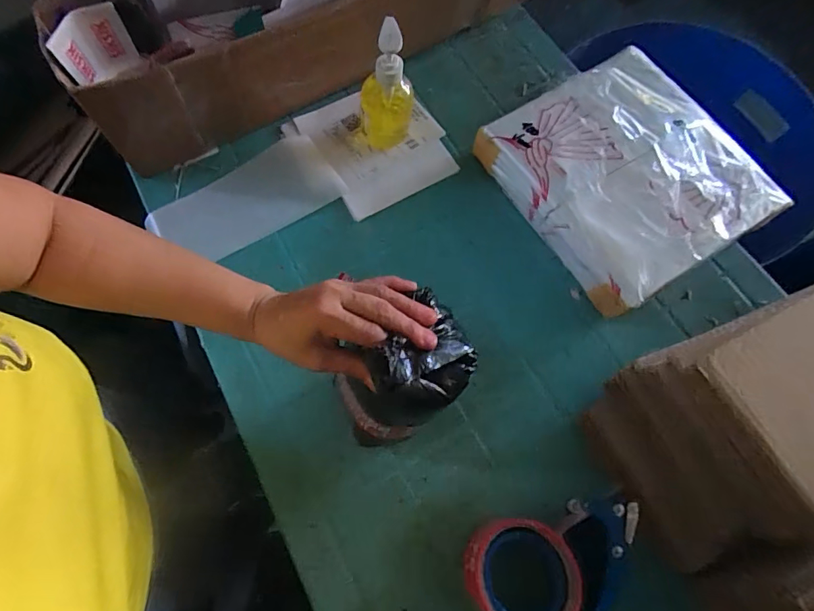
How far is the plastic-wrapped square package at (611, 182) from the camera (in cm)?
54.4
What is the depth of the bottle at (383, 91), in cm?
54.1
